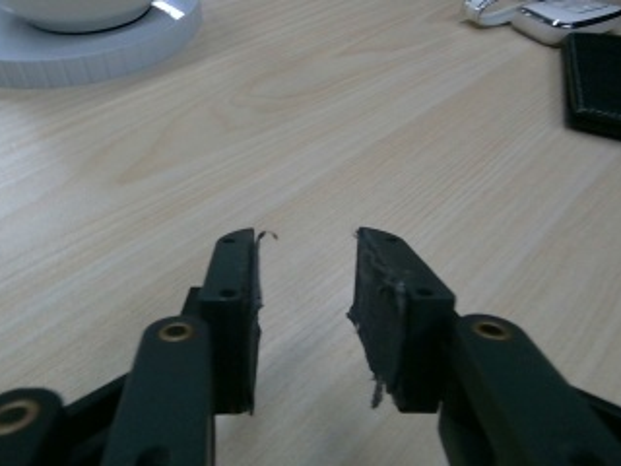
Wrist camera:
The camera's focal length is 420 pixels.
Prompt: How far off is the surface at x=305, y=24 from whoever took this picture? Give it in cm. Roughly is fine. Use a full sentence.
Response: The distance from the camera to the surface at x=305, y=24 comes out to 30 cm.

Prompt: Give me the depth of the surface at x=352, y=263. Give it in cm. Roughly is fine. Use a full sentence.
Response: The camera is separated from the surface at x=352, y=263 by 16 cm.

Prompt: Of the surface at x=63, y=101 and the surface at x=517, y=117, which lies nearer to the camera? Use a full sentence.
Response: Between the surface at x=63, y=101 and the surface at x=517, y=117, the one more in the foreground is the surface at x=63, y=101.

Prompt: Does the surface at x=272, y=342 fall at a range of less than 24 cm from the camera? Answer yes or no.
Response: Yes

